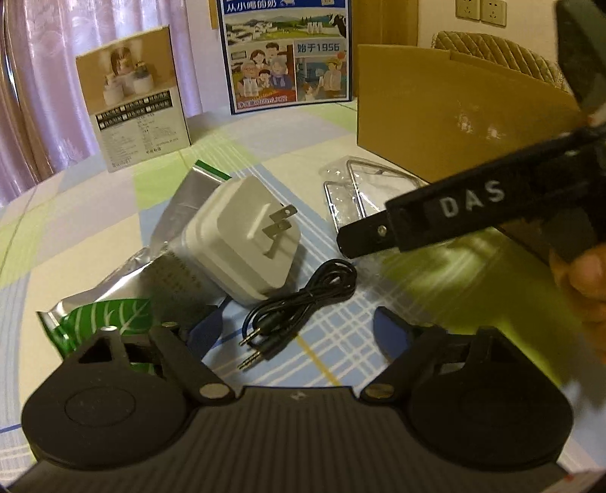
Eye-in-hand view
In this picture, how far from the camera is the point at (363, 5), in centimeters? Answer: About 53.1cm from the camera.
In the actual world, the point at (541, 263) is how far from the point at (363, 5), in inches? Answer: 28.5in or so.
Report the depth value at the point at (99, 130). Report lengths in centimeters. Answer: About 29.1cm from the camera.
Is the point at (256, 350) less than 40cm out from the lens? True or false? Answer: true
